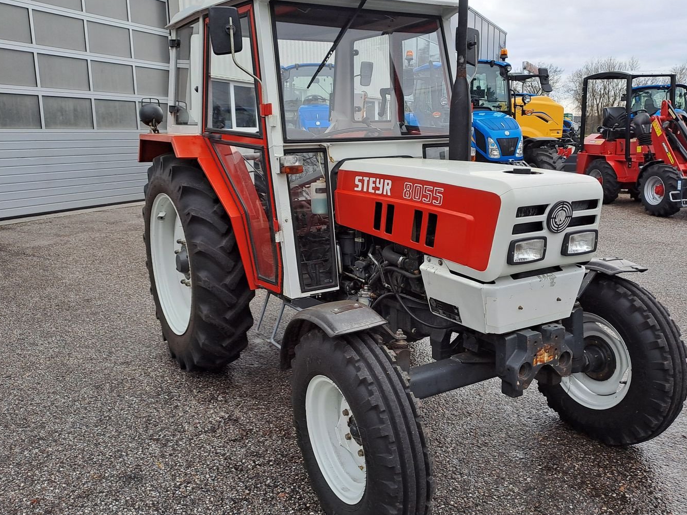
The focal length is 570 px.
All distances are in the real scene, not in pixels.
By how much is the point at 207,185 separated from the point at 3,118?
6458 millimetres

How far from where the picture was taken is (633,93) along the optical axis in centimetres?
1066

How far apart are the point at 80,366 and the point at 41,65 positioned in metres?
6.60

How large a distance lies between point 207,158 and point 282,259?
0.83 meters

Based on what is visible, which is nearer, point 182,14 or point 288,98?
point 288,98

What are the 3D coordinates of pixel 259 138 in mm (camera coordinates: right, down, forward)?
(-387, -554, 2663)

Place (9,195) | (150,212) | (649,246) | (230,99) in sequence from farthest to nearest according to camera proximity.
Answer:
(9,195) > (649,246) > (150,212) > (230,99)

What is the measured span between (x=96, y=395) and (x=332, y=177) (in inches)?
70.9

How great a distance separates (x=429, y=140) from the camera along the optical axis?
2927 millimetres

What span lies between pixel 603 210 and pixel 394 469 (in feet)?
28.7

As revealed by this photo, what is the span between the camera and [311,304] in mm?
3073

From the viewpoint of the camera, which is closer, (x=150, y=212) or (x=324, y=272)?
(x=324, y=272)

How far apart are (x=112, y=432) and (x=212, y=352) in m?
0.61

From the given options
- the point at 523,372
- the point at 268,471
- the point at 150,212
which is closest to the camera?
the point at 523,372

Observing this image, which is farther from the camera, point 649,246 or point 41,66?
point 41,66

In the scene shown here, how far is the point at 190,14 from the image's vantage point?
320cm

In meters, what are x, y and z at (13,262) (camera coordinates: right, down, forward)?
(-3.43, 0.05, 6.06)

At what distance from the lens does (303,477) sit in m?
2.45

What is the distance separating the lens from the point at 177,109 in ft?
11.9

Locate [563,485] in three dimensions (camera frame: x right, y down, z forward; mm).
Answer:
(907, 942, 2365)

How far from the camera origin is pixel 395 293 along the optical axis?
99.5 inches

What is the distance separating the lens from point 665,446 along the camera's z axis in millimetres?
2649

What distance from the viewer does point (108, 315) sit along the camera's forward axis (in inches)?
178
